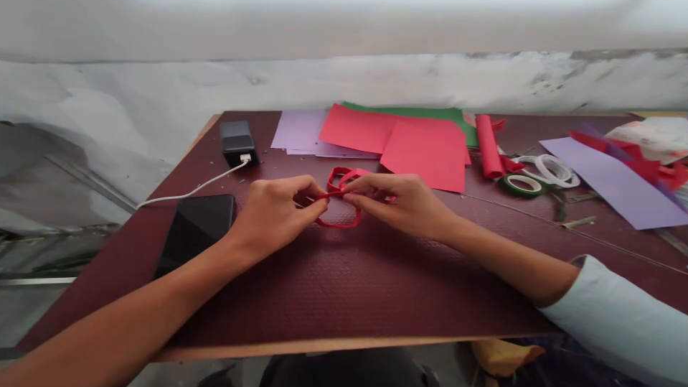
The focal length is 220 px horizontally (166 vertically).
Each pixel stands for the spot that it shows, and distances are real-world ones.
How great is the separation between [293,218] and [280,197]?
0.107ft

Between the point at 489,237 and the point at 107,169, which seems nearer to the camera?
the point at 489,237

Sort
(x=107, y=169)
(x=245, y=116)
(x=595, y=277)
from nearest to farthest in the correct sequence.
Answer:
(x=595, y=277) < (x=245, y=116) < (x=107, y=169)

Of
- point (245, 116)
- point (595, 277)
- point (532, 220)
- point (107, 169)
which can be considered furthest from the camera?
point (107, 169)

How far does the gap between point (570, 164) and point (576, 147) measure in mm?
76

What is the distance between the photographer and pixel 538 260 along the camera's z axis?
0.23 meters

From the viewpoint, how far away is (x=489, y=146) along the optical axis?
0.45 m

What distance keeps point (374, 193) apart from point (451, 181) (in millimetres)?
168

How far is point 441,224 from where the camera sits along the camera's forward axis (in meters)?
0.24

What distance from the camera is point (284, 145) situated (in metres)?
0.45

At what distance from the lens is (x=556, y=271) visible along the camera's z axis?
0.22 metres

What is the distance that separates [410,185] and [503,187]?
276mm

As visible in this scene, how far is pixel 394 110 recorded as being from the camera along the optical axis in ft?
2.00

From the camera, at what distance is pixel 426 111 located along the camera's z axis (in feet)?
1.99

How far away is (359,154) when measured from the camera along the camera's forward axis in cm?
44.3

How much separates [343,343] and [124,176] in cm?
103.6

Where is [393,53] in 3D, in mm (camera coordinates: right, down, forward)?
(110, -422, 504)

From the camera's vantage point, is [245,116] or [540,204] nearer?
[540,204]

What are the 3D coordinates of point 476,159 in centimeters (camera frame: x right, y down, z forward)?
(25.9, -9.0, 46.2)

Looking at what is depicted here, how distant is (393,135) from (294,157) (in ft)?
0.70

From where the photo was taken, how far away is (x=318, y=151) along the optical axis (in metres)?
0.44

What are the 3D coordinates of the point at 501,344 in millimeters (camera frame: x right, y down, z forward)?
(539, 695, 835)
